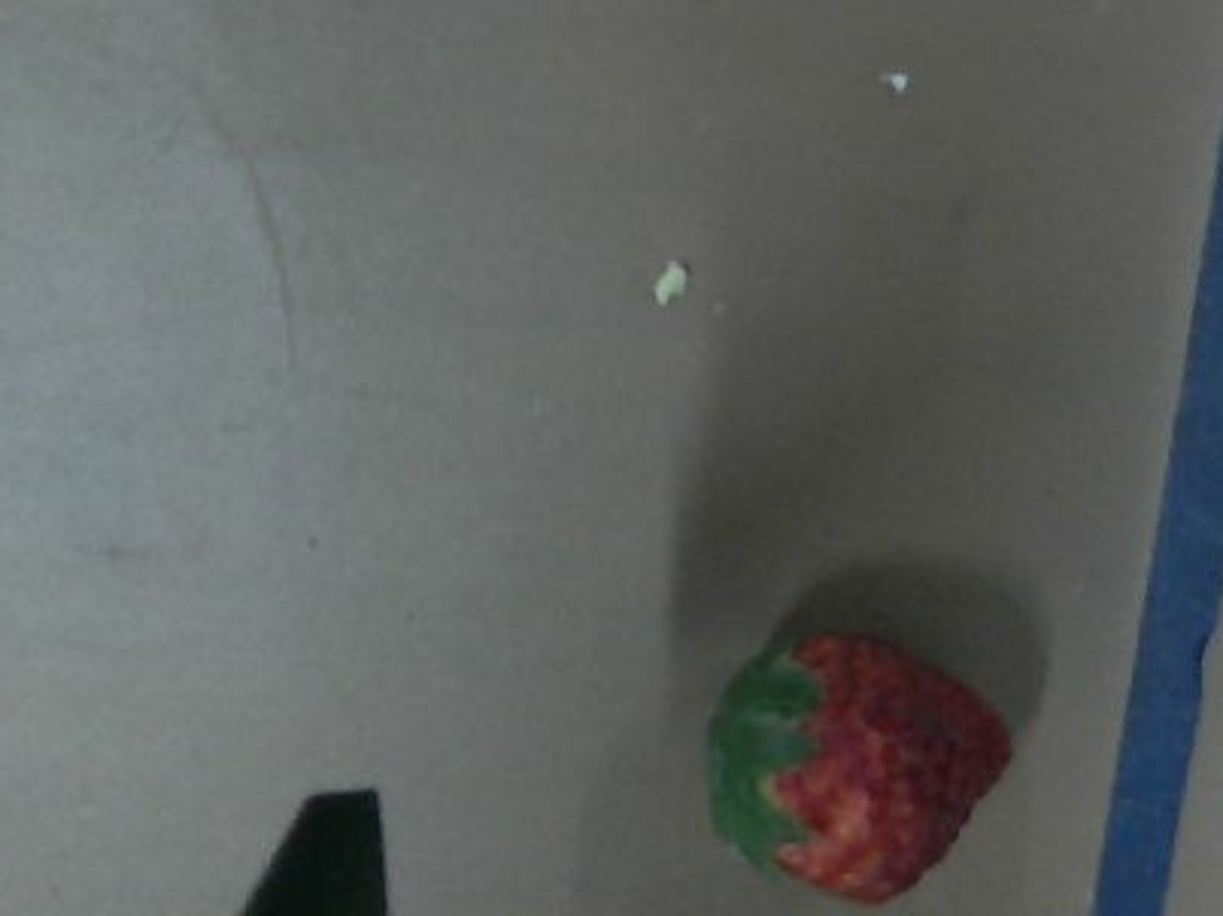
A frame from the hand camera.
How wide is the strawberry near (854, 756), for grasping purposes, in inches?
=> The strawberry near (854, 756): about 1.3 inches.
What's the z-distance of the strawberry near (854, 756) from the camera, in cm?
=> Somewhere near 16.5 centimeters.
